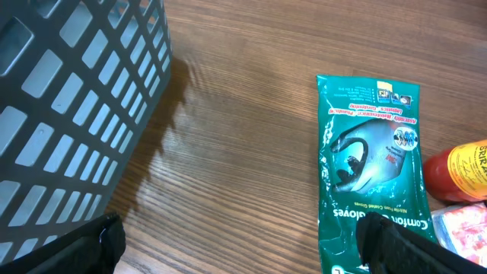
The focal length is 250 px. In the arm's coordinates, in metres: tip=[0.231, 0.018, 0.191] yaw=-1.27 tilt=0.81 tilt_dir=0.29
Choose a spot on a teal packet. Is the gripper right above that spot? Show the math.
Teal packet: pixel (370, 172)
Where the gripper would land: (240, 227)
Gap right in the image ~ 0.155 m
Gap up in the image ~ 0.064 m
Image right, in the arm's axes = (cos(yaw), sin(yaw)) = (cos(-1.27), sin(-1.27)) = (0.296, -0.955)
Image up, in the arm's axes = (-sin(yaw), cos(yaw)) = (0.955, 0.296)
Move = gap right * image right + gap up * image up = 0.155 * (0.296, -0.955) + 0.064 * (0.955, 0.296) = (0.107, -0.129) m
Target = tip + move = (0.231, 0.018) + (0.107, -0.129) = (0.338, -0.111) m
Distance to move = sqrt(0.107**2 + (-0.129)**2) = 0.168 m
Lined up (within 0.02 m)? 0.168 >= 0.02, so no
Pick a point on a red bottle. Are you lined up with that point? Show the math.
Red bottle: pixel (455, 168)
Where the gripper would land: (240, 227)
Gap right in the image ~ 0.228 m
Gap up in the image ~ 0.061 m
Image right, in the arm's axes = (cos(yaw), sin(yaw)) = (cos(-1.27), sin(-1.27)) = (0.296, -0.955)
Image up, in the arm's axes = (-sin(yaw), cos(yaw)) = (0.955, 0.296)
Move = gap right * image right + gap up * image up = 0.228 * (0.296, -0.955) + 0.061 * (0.955, 0.296) = (0.126, -0.200) m
Target = tip + move = (0.231, 0.018) + (0.126, -0.200) = (0.357, -0.182) m
Distance to move = sqrt(0.126**2 + (-0.200)**2) = 0.236 m
Lined up (within 0.02 m)? 0.236 >= 0.02, so no
